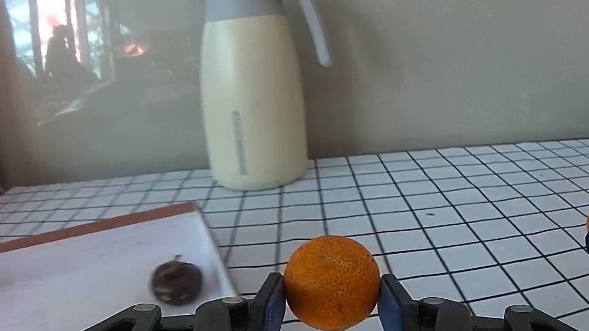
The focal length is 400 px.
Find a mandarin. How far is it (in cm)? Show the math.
Pixel: (331, 274)
Edge pixels: (331, 235), (331, 330)
Apparent size = 330 − 235 = 95 px
Actual size ≈ 3.5 cm
Distance from the camera = focal length × actual size ÷ apparent size = 400 × 3.5 ÷ 95 = 14.7 cm
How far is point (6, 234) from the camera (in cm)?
40.7
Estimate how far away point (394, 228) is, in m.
0.398
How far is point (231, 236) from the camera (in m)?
0.401
